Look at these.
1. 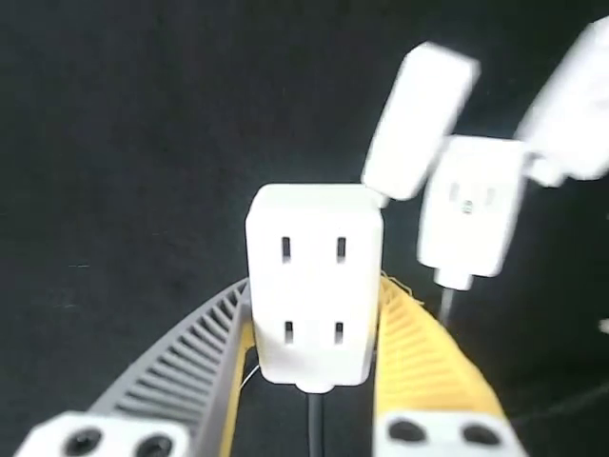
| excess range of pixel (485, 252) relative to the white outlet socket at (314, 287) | 6 cm |
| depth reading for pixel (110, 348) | 22 cm |
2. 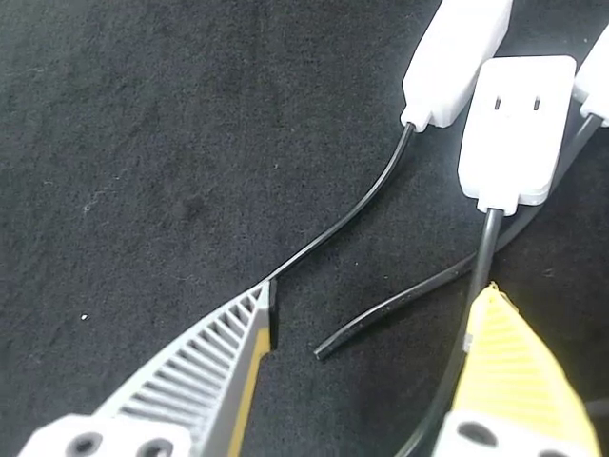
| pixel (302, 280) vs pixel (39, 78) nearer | pixel (302, 280) |
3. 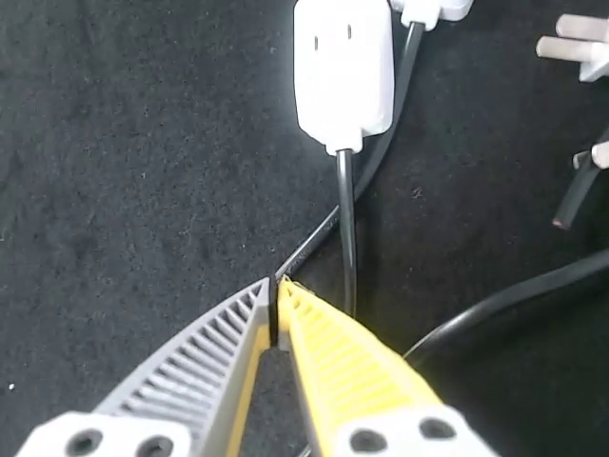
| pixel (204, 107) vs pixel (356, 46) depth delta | 4 cm |
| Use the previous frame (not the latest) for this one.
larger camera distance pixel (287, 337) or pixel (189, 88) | pixel (189, 88) |
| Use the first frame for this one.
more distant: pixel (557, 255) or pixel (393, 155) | pixel (557, 255) |
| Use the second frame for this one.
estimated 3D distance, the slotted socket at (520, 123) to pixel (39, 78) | 24 cm |
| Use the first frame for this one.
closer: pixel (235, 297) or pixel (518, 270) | pixel (235, 297) |
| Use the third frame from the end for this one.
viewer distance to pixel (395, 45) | 17 cm |
